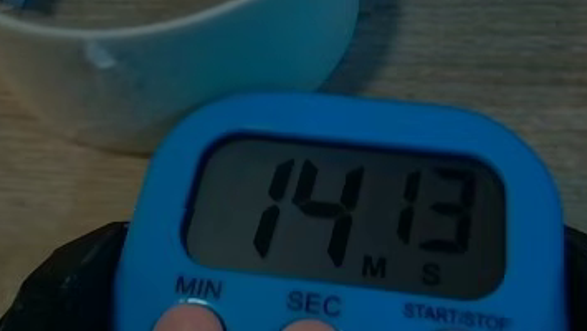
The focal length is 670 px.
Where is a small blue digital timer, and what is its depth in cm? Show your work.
Position in the image: (338, 290)
Endpoints: (120, 264), (564, 314)
Span in pixels = √((564 - 120)² + (314 - 264)²) = 447 px
Physical span ≈ 6.0 cm
Depth = focal length · physical span / span in pixels = 670 · 6.0 / 447 = 9.0 cm
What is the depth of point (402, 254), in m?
0.090
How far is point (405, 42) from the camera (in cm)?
14.4
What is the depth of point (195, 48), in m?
0.107
